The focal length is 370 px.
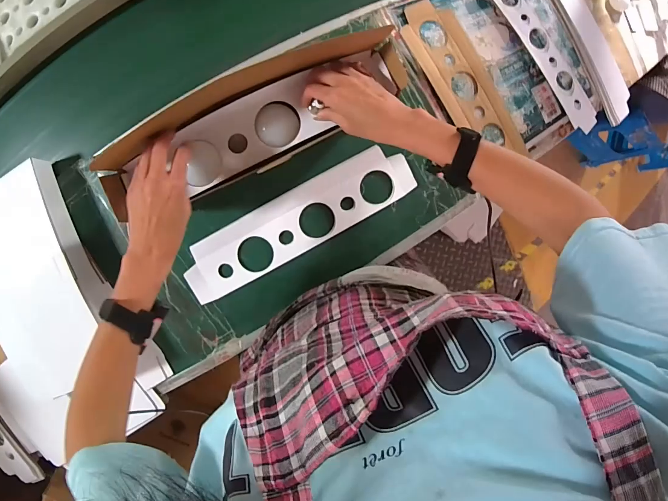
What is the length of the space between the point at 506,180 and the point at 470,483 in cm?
28.3

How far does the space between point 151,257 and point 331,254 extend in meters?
0.33

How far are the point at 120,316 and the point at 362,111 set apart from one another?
1.090 ft

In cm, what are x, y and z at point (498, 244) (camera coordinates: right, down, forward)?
(70.4, -1.2, 149.0)

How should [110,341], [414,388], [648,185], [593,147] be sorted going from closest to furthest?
[414,388], [110,341], [593,147], [648,185]

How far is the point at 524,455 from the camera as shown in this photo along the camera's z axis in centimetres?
15.1

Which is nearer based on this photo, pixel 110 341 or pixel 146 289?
pixel 110 341

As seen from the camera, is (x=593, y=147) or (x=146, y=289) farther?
(x=593, y=147)

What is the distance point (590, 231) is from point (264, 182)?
1.550 ft

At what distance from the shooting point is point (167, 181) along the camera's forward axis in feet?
1.13

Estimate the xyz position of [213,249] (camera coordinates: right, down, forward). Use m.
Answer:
(-0.195, 0.002, 0.581)

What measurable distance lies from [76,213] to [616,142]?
2026 millimetres

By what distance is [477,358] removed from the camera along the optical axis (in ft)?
0.65

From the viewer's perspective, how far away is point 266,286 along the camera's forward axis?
61.4cm

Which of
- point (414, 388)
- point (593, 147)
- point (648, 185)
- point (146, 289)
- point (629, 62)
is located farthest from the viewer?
point (648, 185)

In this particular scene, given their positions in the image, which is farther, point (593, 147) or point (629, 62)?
point (593, 147)

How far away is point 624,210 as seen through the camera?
164.8cm

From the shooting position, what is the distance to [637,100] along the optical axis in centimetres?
93.1

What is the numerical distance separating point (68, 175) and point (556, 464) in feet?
2.33

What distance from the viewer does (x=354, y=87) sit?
15.08 inches

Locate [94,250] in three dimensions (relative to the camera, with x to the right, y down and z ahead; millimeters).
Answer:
(-401, 14, 532)

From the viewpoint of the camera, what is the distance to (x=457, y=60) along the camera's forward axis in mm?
598

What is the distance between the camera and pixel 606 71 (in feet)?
2.13
